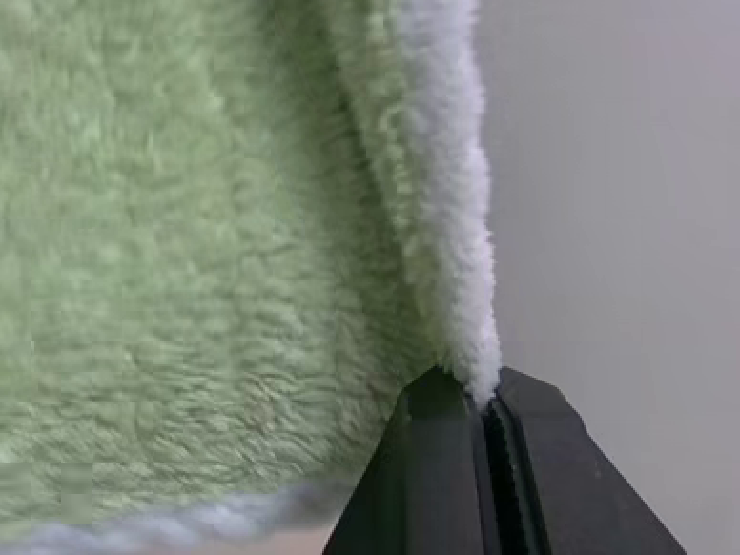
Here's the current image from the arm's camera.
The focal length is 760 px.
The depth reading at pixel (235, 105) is 0.09 m.
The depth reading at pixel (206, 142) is 0.09 m.
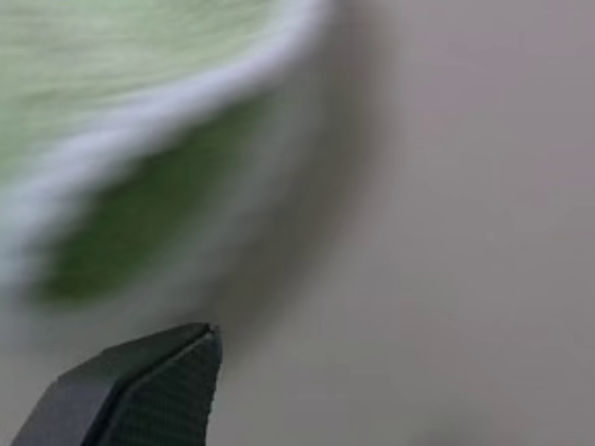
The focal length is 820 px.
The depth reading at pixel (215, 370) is 0.10 m.
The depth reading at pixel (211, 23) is 0.18 m.
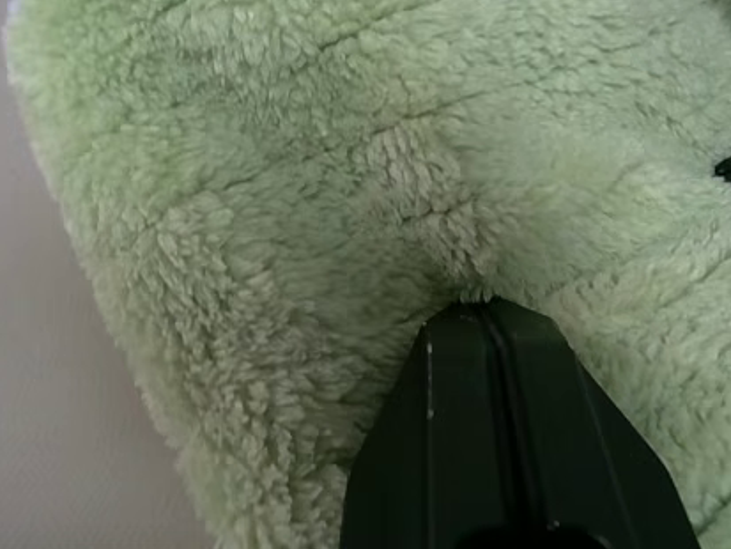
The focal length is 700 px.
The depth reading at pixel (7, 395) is 0.10 m.
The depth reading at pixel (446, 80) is 0.10 m.
